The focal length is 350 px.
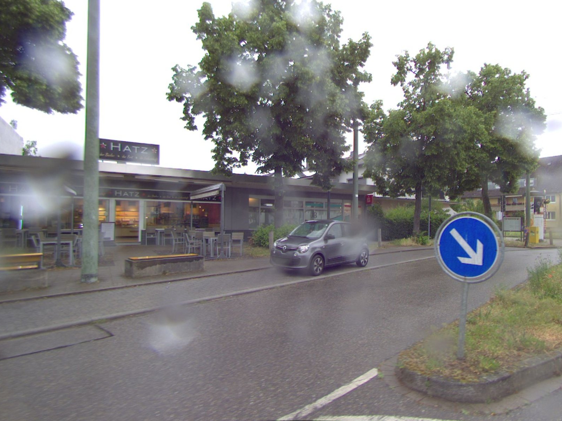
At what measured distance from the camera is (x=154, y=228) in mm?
19089

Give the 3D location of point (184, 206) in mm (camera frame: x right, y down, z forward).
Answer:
(-7058, -272, 25891)

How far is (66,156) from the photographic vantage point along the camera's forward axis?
640 inches

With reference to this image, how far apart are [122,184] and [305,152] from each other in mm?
9879

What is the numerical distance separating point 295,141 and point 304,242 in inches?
248

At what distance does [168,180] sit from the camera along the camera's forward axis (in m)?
19.6

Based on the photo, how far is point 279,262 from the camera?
9.91 meters

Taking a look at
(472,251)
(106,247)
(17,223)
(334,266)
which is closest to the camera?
(472,251)

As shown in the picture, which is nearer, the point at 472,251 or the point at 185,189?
the point at 472,251

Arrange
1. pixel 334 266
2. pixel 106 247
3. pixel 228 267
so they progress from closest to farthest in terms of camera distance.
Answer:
pixel 228 267 < pixel 334 266 < pixel 106 247

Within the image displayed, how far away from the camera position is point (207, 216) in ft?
78.3

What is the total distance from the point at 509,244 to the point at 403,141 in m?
17.8

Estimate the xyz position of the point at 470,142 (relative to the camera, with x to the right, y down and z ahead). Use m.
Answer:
(12.06, -4.16, 21.33)

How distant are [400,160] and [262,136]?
8628 mm

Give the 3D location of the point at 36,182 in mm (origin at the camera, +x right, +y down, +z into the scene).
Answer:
(-11425, -1246, 17006)

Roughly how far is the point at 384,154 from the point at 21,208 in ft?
68.0

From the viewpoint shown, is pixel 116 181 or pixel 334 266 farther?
pixel 116 181

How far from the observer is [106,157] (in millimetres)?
17168

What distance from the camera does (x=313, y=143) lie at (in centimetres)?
1713

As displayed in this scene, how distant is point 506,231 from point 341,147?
45.1 ft

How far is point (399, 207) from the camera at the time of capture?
97.6 feet

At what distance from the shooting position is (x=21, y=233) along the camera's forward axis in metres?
16.1

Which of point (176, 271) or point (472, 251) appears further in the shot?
point (176, 271)
